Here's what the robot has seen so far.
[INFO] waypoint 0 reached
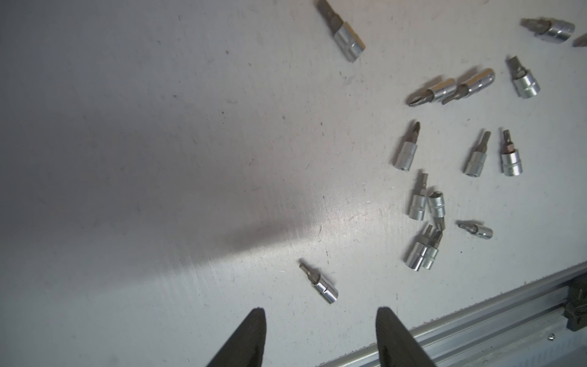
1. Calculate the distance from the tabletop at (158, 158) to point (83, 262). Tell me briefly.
About 0.073 metres.
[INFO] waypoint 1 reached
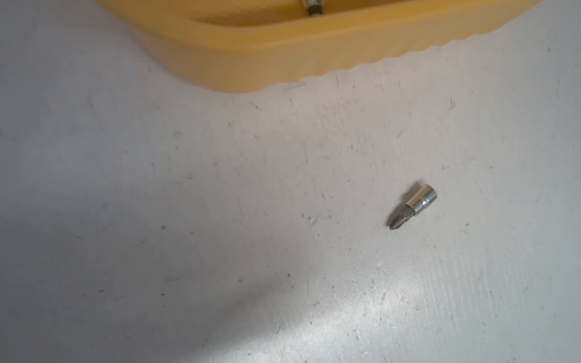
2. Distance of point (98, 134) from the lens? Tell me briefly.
0.135 metres or so.
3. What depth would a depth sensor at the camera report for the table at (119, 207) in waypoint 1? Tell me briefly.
Roughly 0.135 metres from the viewpoint.
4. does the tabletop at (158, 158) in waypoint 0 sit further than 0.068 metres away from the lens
yes
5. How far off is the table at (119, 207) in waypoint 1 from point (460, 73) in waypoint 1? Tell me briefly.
Approximately 0.211 metres.
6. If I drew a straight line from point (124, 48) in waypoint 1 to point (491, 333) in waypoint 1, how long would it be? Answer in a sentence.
The distance is about 0.265 metres.
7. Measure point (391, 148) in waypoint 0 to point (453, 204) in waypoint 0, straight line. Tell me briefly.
Straight line: 0.082 metres.
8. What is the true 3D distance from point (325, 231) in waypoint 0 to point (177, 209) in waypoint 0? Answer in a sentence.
The distance is about 0.100 metres.
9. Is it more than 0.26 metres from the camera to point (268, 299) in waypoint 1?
no
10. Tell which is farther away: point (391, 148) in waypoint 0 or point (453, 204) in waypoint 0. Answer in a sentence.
Point (453, 204) in waypoint 0 is deeper.
